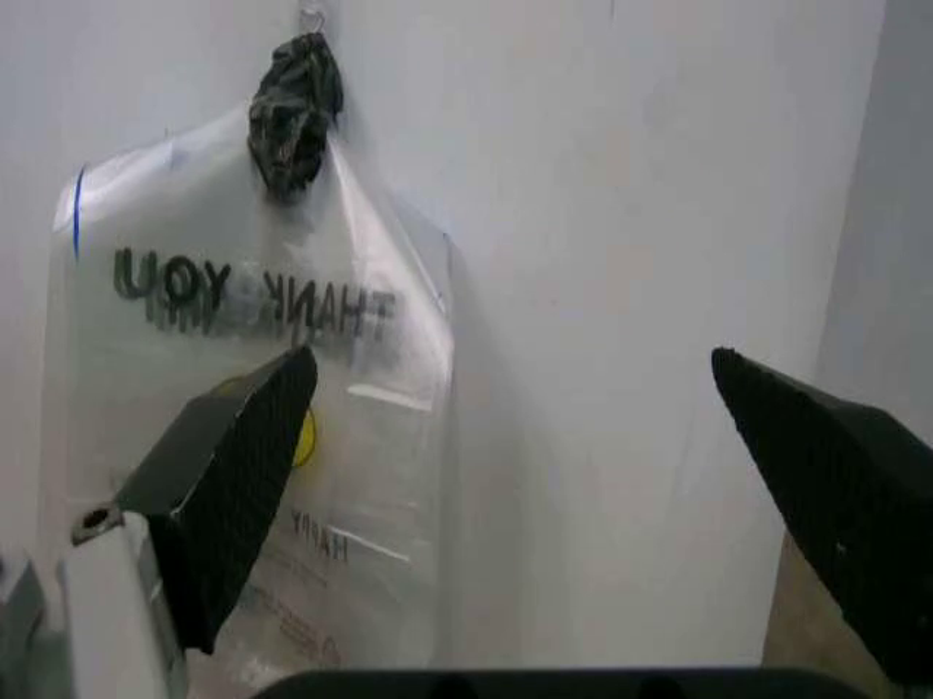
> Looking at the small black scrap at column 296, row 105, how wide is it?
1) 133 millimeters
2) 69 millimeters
2
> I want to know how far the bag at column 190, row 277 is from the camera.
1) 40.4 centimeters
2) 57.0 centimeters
1
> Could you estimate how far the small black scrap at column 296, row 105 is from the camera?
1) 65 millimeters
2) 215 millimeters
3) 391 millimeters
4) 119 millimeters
3
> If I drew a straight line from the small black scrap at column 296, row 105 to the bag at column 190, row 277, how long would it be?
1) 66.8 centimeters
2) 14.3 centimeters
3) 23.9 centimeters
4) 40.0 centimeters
2
